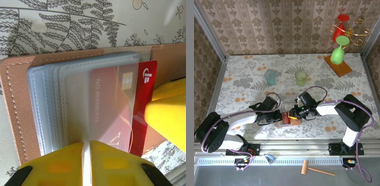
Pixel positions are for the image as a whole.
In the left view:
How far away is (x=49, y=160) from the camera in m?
0.067

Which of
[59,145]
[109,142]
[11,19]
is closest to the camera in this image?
[11,19]

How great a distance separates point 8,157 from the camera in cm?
8.3

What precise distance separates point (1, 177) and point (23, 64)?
0.068m

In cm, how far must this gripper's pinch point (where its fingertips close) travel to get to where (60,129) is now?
2.4

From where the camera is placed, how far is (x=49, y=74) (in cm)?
7.1

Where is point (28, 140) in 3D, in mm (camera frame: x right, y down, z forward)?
(-38, 27, 85)

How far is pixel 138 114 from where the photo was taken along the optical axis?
114mm

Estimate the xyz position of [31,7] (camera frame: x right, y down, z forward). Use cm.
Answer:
(-2.8, -3.9, 6.7)

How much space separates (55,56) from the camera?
7.9 cm

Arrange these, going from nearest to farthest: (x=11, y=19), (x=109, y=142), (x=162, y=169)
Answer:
(x=11, y=19) < (x=109, y=142) < (x=162, y=169)

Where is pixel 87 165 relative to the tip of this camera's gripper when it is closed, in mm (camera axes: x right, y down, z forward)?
(0, 12, 3)

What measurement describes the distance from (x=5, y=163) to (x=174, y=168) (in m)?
0.254

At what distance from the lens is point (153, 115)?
0.106m

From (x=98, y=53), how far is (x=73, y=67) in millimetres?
28

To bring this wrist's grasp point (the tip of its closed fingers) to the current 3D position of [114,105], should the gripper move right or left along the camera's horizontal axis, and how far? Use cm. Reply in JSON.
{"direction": "right", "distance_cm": 1.7}

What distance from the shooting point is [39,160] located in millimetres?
67

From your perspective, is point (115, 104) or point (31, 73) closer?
point (31, 73)

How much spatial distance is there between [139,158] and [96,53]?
62mm

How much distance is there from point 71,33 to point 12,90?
4.3 cm

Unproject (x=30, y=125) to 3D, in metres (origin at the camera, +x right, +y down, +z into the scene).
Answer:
(-0.035, 0.018, 0.082)

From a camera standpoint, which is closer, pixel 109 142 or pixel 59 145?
pixel 59 145

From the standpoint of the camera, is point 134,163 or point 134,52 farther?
point 134,52

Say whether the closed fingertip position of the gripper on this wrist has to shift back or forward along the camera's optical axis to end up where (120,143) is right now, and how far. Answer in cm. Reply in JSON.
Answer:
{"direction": "forward", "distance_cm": 2.1}

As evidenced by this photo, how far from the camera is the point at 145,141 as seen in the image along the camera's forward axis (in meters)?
0.152

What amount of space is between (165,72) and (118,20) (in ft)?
0.221

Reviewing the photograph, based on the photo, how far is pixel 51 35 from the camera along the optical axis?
0.076 m
